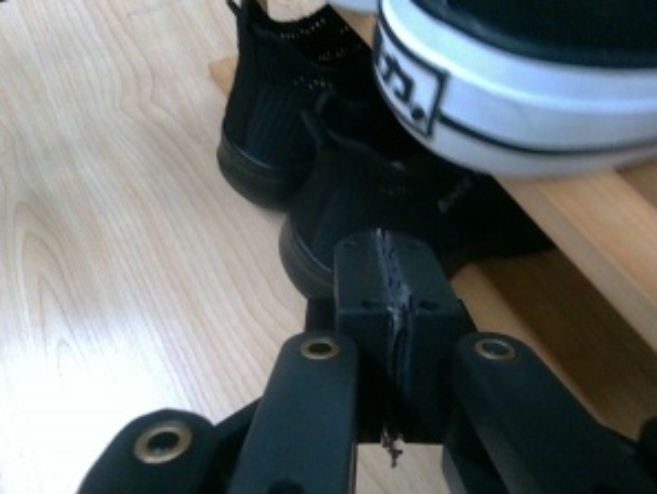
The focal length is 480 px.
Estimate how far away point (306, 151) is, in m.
0.285
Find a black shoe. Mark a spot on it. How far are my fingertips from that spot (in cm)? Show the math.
Where the fingertips would meet: at (369, 280), depth ≈ 11.2 cm
Black shoe: at (277, 74), depth ≈ 25.1 cm
Forward = object depth - fingertip depth = 25.1 - 11.2 = 13.9 cm
Right of the fingertips ≈ -3.7 cm
Down from the fingertips ≈ -9.9 cm
Total distance = √(forward² + right² + down²) = √(13.9² + (-3.7)² + (-9.9)²) = 17.5 cm
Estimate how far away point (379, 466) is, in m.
0.258
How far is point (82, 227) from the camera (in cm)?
33.2
